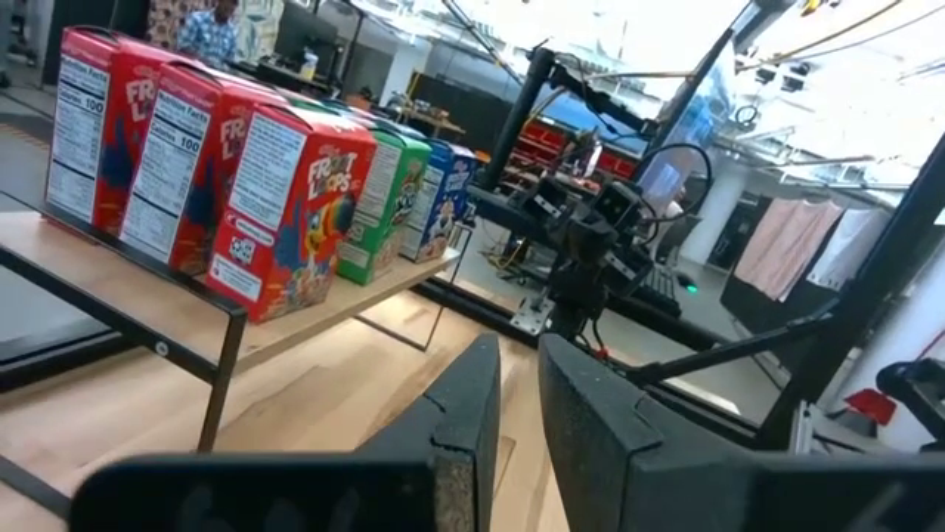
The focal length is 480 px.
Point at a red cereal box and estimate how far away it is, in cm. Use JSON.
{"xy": [110, 64], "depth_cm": 26.6}
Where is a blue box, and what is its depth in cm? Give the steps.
Position in the image: (437, 204)
Edge pixels: (423, 260), (454, 146)
Size in the image = √((454 - 423)² + (260 - 146)²) = 118 px
True size ≈ 12.3 cm
Depth = focal length × true size / size in the image = 480 × 12.3 / 118 = 50.0 cm
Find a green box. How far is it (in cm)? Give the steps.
Position in the image: (369, 250)
Edge pixels: (358, 283), (403, 136)
Size in the image = √((403 - 358)² + (283 - 136)²) = 154 px
True size ≈ 12.4 cm
Depth = focal length × true size / size in the image = 480 × 12.4 / 154 = 38.6 cm
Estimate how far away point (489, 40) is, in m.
4.802
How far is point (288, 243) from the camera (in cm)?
27.6
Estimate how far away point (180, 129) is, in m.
0.264
